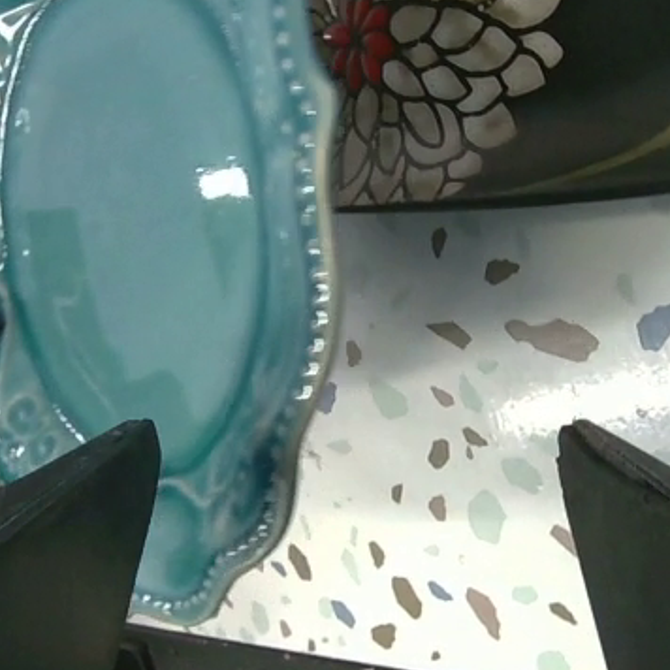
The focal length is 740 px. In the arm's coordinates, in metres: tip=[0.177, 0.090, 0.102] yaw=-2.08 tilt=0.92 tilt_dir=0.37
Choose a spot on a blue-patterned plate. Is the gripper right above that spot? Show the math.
Blue-patterned plate: pixel (127, 111)
Going straight down, the gripper lands at: (354, 429)
Error right in the picture: about -0.084 m
Error up in the picture: about 0.058 m
Picture right, in the arm's axes = (cos(yaw), sin(yaw)) = (cos(-2.08), sin(-2.08)) = (-0.487, -0.873)
Picture up, in the arm's axes = (-sin(yaw), cos(yaw)) = (0.873, -0.487)
Move = error right * picture right + error up * picture up = -0.084 * (-0.487, -0.873) + 0.058 * (0.873, -0.487) = (0.092, 0.045) m
New position = tip + move = (0.177, 0.090) + (0.092, 0.045) = (0.269, 0.135) m
Distance to move = sqrt(0.092^2 + 0.045^2) = 0.102 m
Lined up (within 0.02 m)? 0.102 >= 0.02, so no
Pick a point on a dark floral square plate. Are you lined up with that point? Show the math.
Dark floral square plate: pixel (537, 38)
Going straight down, the gripper lands at: (354, 429)
Error right in the picture: about -0.016 m, ignoring height (the point only appears right of the landing spot because of the viewpoint)
Error up in the picture: about 0.077 m
Picture right, in the arm's axes = (cos(yaw), sin(yaw)) = (cos(-2.08), sin(-2.08)) = (-0.487, -0.873)
Picture up, in the arm's axes = (-sin(yaw), cos(yaw)) = (0.873, -0.487)
Move = error right * picture right + error up * picture up = -0.016 * (-0.487, -0.873) + 0.077 * (0.873, -0.487) = (0.075, -0.024) m
New position = tip + move = (0.177, 0.090) + (0.075, -0.024) = (0.252, 0.066) m
Distance to move = sqrt(0.075^2 + (-0.024)^2) = 0.079 m
Lined up (within 0.02 m)? 0.079 >= 0.02, so no
